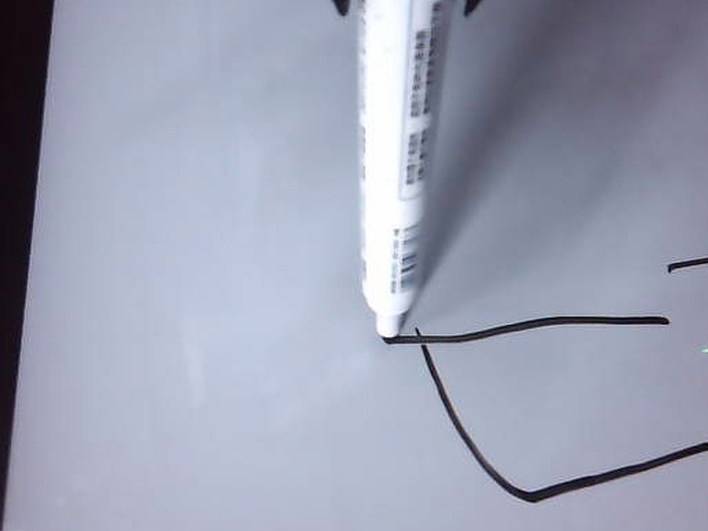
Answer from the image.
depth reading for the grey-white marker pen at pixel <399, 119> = 11.2 centimeters
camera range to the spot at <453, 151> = 23.0 centimeters
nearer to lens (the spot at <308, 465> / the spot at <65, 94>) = The spot at <308, 465>
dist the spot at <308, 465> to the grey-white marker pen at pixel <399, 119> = 9.5 centimeters
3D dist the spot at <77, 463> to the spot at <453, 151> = 15.7 centimeters
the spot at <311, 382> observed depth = 17.4 centimeters
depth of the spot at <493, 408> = 18.0 centimeters
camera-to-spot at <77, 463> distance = 15.2 centimeters
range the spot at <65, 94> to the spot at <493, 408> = 17.2 centimeters
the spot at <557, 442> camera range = 17.8 centimeters
